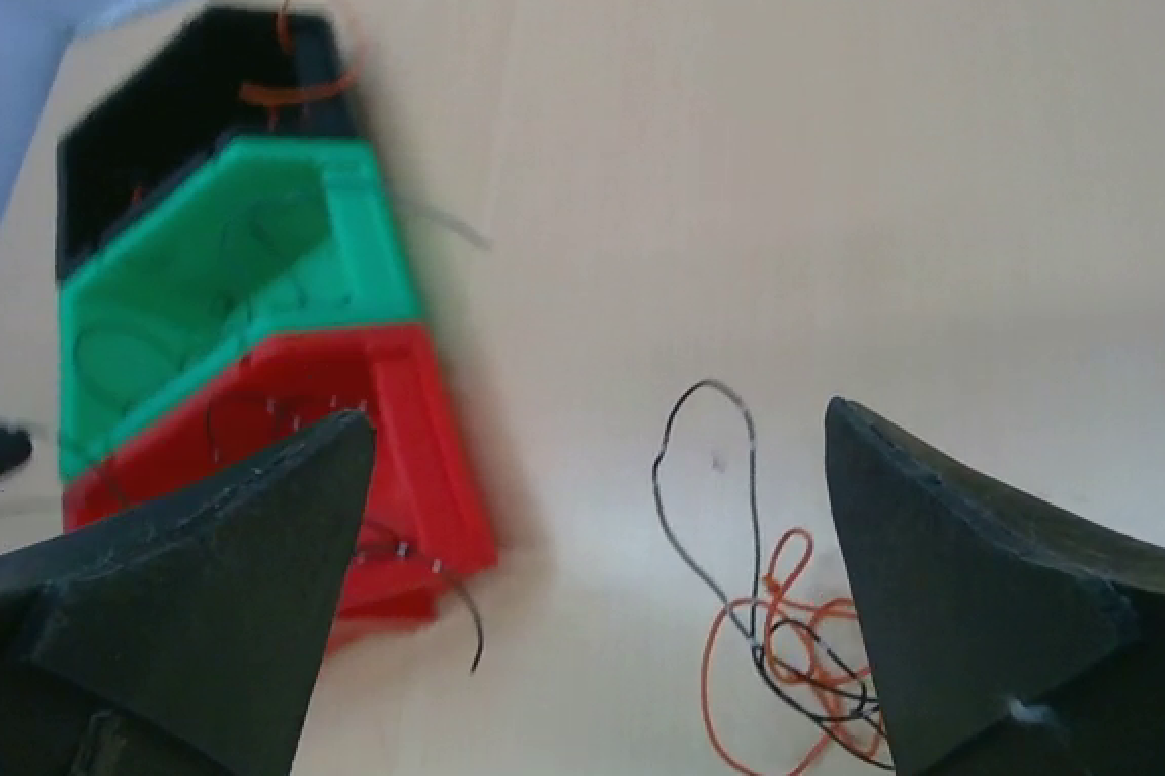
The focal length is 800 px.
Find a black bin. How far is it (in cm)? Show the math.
Position in the image: (177, 112)
Edge pixels: (59, 181), (334, 46)
Span in the image = √((334 − 59)² + (181 − 46)²) = 306 px
Real span ≈ 17.8 cm
Distance from the camera = focal length × real span / span in the image = 800 × 17.8 / 306 = 46.5 cm
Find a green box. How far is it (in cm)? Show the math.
Position in the image: (276, 242)
Edge pixels: (61, 353), (388, 200)
Span in the image = √((388 − 61)² + (353 − 200)²) = 361 px
Real span ≈ 18.2 cm
Distance from the camera = focal length × real span / span in the image = 800 × 18.2 / 361 = 40.3 cm
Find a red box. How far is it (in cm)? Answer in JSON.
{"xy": [298, 379], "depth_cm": 35.2}
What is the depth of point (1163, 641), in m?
0.06
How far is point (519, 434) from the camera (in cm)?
36.3
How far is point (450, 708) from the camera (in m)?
0.33
